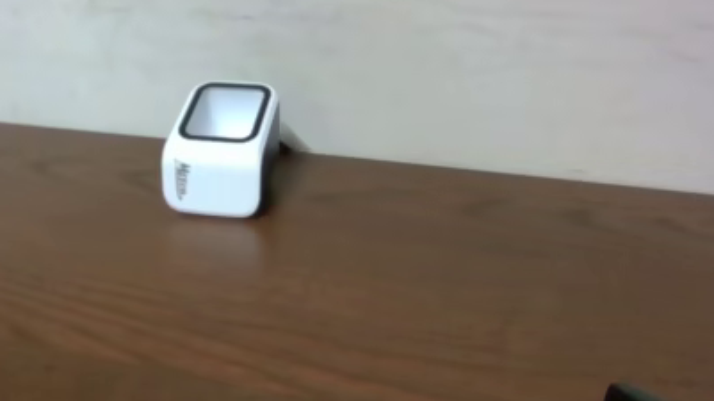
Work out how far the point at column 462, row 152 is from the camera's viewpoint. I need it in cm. approx. 58.5cm
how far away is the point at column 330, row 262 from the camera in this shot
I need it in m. approx. 0.436m
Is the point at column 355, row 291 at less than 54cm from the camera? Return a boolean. true
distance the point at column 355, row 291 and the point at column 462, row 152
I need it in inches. approx. 9.2in
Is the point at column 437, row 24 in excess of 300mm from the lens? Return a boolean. true
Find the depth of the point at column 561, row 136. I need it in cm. approx. 56.4cm
